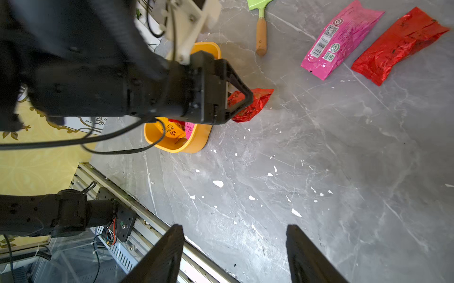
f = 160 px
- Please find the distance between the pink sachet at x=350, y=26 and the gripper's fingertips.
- approximately 0.338 m
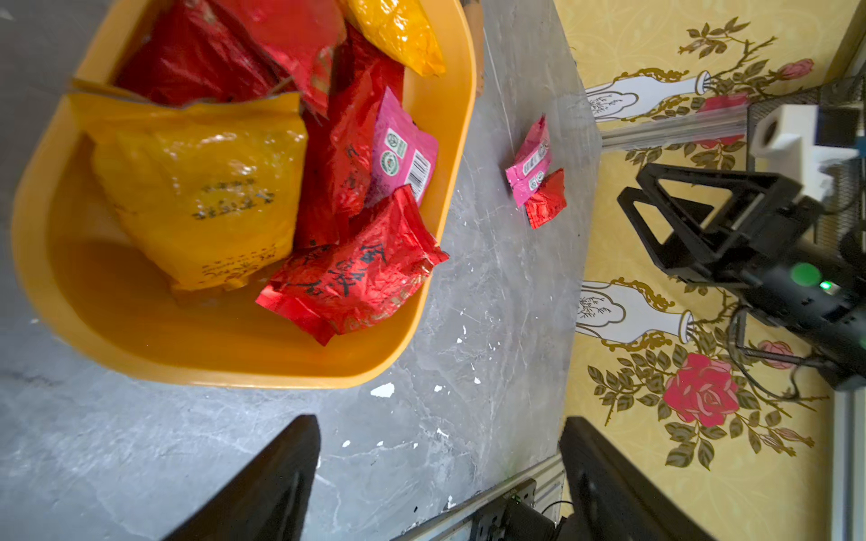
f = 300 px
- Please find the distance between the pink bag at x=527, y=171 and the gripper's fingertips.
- approximately 0.356 m
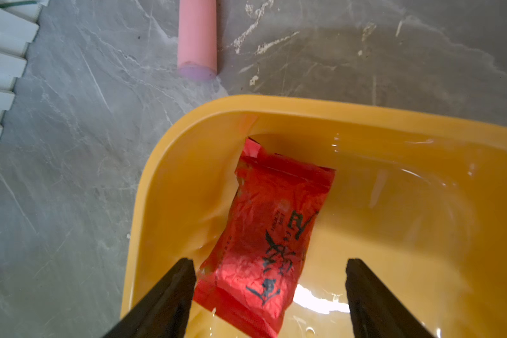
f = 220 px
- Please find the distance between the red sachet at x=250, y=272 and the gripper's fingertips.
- approximately 0.025 m
